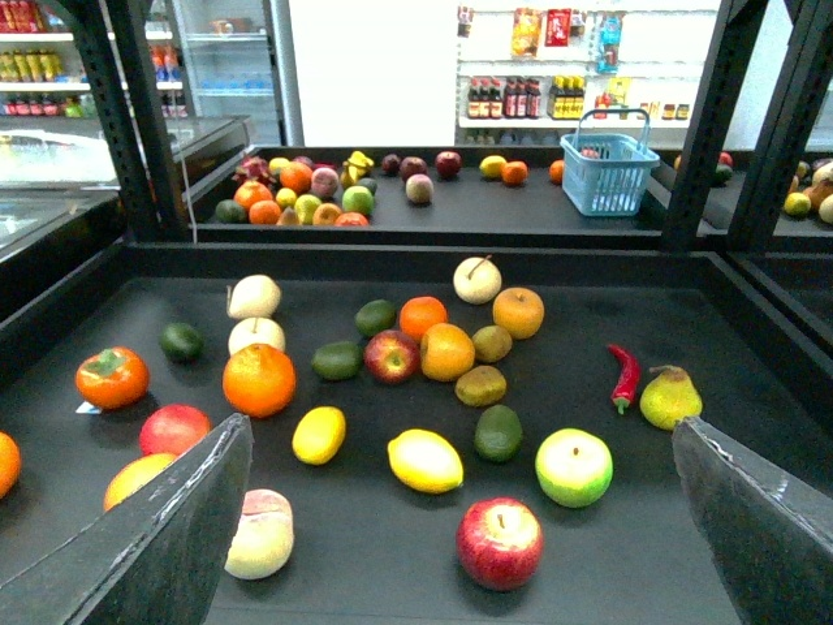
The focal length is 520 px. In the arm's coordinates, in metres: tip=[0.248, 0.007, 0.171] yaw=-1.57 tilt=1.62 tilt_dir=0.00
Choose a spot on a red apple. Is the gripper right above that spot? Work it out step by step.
Red apple: pixel (499, 533)
Where the gripper would land: below the picture
Offset right in the picture ≈ 0.061 m
Offset up in the picture ≈ 0.265 m
Picture right, in the arm's axes = (cos(yaw), sin(yaw)) = (cos(-1.57), sin(-1.57)) = (0.001, -1.000)
Picture up, in the arm's axes = (-sin(yaw), cos(yaw)) = (1.000, 0.001)
Move = offset right × picture right + offset up × picture up = 0.061 × (0.001, -1.000) + 0.265 × (1.000, 0.001) = (0.265, -0.061) m
Target = tip + move = (0.248, 0.007) + (0.265, -0.061) = (0.513, -0.054) m
Distance to move = √(0.265² + (-0.061)²) = 0.272 m
Lined up (within 0.02 m)? 0.272 ≥ 0.02, so no
